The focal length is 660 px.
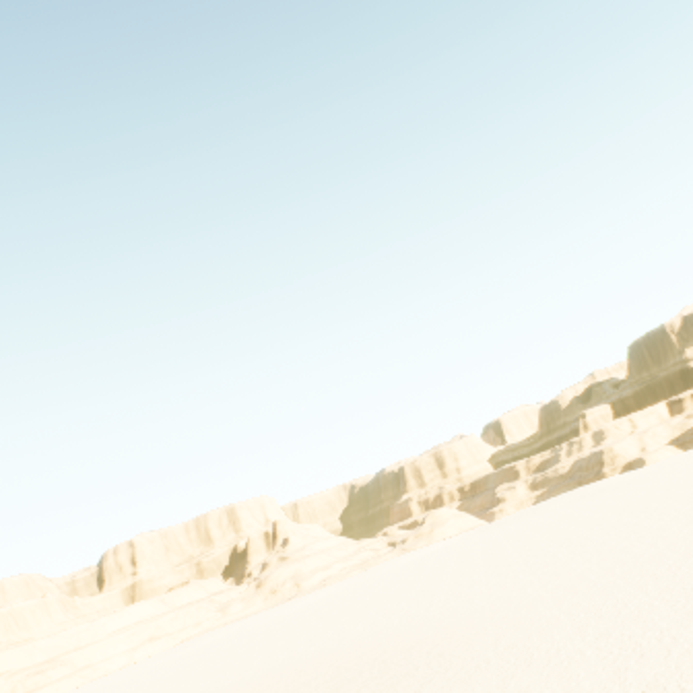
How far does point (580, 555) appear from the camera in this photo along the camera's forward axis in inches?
1299

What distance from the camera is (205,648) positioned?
6919 cm

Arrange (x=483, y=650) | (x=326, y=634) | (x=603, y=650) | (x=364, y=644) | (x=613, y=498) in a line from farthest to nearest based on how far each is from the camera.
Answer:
(x=613, y=498) > (x=326, y=634) > (x=364, y=644) > (x=483, y=650) > (x=603, y=650)

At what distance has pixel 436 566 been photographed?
2426 inches

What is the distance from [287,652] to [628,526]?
22.5 meters

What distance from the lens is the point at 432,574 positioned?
5466 centimetres

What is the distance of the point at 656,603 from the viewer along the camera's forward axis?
1806 centimetres

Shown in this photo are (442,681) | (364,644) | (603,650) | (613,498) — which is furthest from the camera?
(613,498)

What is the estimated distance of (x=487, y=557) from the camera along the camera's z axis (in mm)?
50540

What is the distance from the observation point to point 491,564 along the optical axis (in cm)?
4502

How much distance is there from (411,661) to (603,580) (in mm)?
8333

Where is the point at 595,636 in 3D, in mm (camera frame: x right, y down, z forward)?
(7103, 8312, 17113)

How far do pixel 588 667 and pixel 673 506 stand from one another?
92.2 ft

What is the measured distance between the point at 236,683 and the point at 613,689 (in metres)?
27.4

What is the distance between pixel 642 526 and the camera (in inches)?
1372

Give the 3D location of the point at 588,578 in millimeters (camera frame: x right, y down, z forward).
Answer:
(10305, 9929, 25894)

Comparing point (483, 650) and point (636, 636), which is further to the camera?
point (483, 650)

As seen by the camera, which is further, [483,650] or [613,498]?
[613,498]

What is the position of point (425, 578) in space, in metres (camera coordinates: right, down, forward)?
(6.81, 20.02, 53.11)

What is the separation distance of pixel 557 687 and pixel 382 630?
21.1 m

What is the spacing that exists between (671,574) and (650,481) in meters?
48.7

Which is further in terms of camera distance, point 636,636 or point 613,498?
point 613,498

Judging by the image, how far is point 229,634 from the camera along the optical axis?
74796mm
